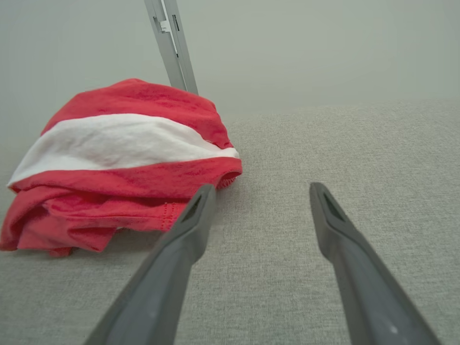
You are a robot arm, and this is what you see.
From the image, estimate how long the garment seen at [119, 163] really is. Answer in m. It comes to about 0.166 m.
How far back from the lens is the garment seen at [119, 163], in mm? 163 mm or so.
